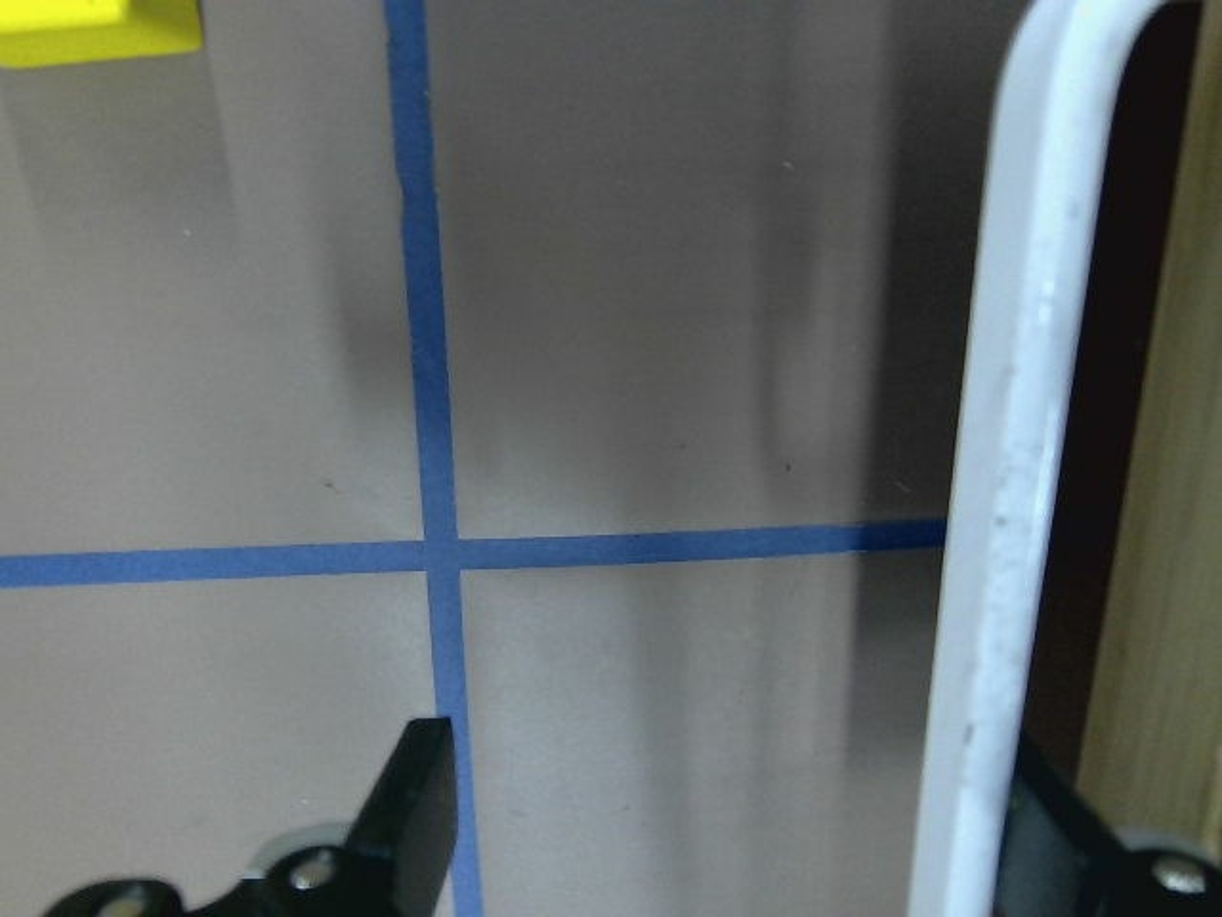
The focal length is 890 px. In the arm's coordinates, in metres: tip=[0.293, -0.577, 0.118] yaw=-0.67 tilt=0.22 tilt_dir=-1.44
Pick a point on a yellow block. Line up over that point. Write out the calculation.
Yellow block: pixel (44, 33)
Going straight down, the gripper lands at: (609, 446)
Error right in the picture ≈ -0.119 m
Error up in the picture ≈ 0.111 m
Picture right, in the arm's axes = (cos(yaw), sin(yaw)) = (cos(-0.67), sin(-0.67)) = (0.784, -0.621)
Picture up, in the arm's axes = (-sin(yaw), cos(yaw)) = (0.621, 0.784)
Move = error right × picture right + error up × picture up = -0.119 × (0.784, -0.621) + 0.111 × (0.621, 0.784) = (-0.024, 0.161) m
New position = tip + move = (0.293, -0.577) + (-0.024, 0.161) = (0.269, -0.416) m
Length of the move = √((-0.024)² + 0.161²) = 0.163 m
Lined up already (within 0.02 m)? 0.163 ≥ 0.02, so no
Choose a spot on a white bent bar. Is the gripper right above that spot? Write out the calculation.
White bent bar: pixel (1072, 48)
Going straight down, the gripper lands at: (609, 446)
Error right in the picture ≈ 0.050 m
Error up in the picture ≈ 0.101 m
Picture right, in the arm's axes = (cos(yaw), sin(yaw)) = (cos(-0.67), sin(-0.67)) = (0.784, -0.621)
Picture up, in the arm's axes = (-sin(yaw), cos(yaw)) = (0.621, 0.784)
Move = error right × picture right + error up × picture up = 0.050 × (0.784, -0.621) + 0.101 × (0.621, 0.784) = (0.102, 0.048) m
New position = tip + move = (0.293, -0.577) + (0.102, 0.048) = (0.395, -0.529) m
Length of the move = √(0.102² + 0.048²) = 0.113 m
Lined up (within 0.02 m)? 0.113 ≥ 0.02, so no
